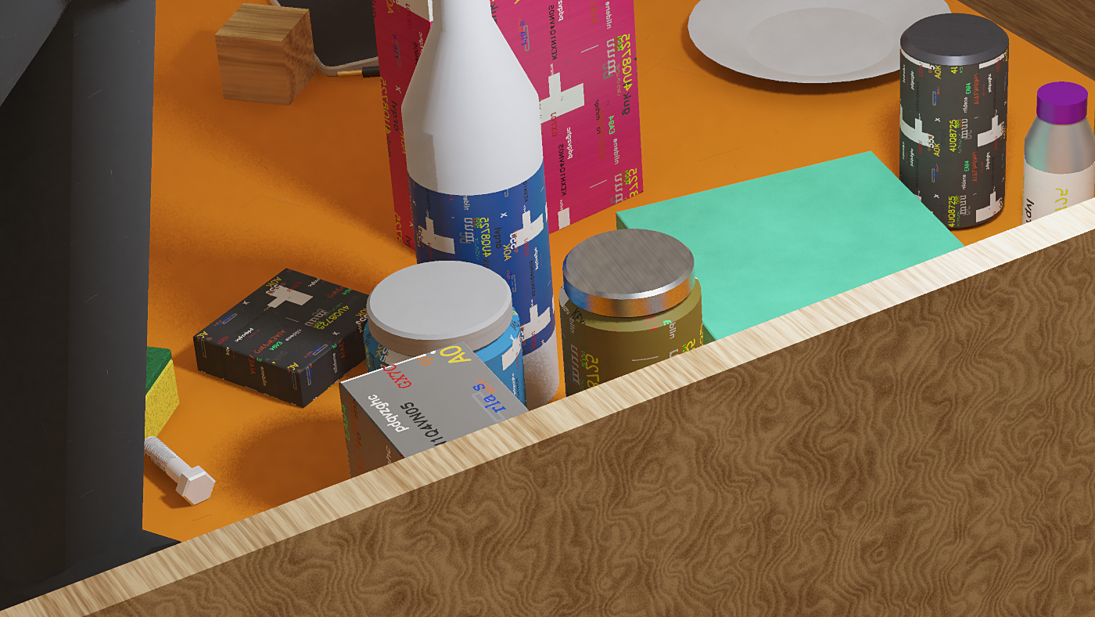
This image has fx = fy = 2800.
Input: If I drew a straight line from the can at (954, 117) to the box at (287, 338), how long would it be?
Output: About 1.4 feet apart.
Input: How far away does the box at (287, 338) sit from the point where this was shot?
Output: About 5.4 feet.
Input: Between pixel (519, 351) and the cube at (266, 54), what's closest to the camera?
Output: It's pixel (519, 351).
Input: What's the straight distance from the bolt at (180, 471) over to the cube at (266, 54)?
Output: Somewhere around 1.5 feet.
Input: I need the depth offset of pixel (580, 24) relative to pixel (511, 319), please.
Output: Roughly 0.7 feet farther from the camera.
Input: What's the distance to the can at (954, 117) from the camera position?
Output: Depth: 5.6 feet.
